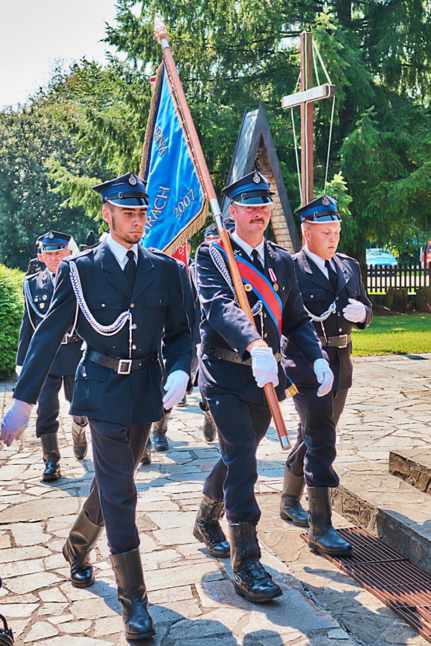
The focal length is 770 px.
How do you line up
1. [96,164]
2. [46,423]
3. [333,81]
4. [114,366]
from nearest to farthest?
1. [114,366]
2. [46,423]
3. [333,81]
4. [96,164]

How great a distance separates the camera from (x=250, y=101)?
22.4 metres

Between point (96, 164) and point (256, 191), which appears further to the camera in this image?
point (96, 164)

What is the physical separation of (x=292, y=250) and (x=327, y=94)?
13.4 ft

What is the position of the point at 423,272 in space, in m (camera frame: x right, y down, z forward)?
(7.25, -1.76, 26.80)

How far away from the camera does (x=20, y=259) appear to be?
39344 mm

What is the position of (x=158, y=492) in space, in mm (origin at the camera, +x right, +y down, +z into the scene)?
(-443, 1309, 5918)

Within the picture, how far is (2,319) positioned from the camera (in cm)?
1320

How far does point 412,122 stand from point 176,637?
21.3 meters

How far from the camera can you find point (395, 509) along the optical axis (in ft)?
15.6

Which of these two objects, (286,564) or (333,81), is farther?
(333,81)

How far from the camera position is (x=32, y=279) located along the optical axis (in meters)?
6.92

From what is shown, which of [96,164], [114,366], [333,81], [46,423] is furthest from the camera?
[96,164]

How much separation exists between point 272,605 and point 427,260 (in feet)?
91.6

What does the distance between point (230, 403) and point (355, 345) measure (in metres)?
11.7

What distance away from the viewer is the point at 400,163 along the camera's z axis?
21766 mm

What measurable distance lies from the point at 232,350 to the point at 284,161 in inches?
751

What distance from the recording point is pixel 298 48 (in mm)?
22594

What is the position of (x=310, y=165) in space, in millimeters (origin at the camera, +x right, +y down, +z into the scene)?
(1341, -2224, 10797)

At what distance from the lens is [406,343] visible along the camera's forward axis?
15.3m

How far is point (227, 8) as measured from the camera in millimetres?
22219

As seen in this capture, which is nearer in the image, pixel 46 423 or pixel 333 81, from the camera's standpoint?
pixel 46 423

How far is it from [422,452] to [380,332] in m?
12.5
